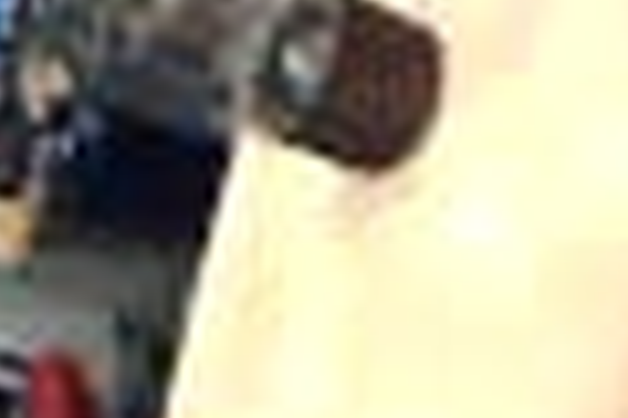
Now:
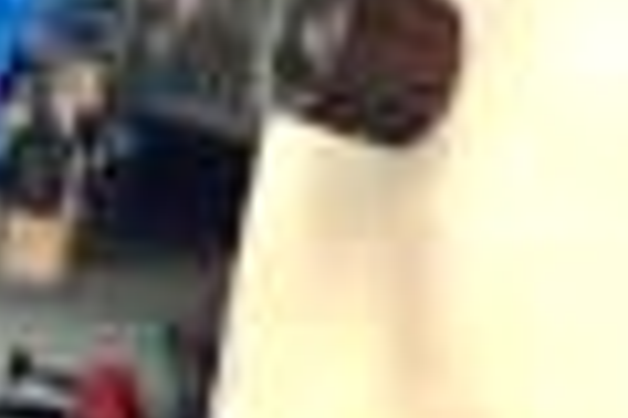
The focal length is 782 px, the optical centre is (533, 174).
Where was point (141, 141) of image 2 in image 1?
[108, 130]
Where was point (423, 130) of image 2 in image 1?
[398, 160]
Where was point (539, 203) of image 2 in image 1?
[508, 240]
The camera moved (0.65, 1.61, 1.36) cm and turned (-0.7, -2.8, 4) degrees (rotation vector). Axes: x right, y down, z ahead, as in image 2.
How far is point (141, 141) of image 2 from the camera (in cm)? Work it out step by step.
Match in image 1: (108, 130)
Lens distortion: too large to triangulate
Depth by eye ~ 199.2 cm
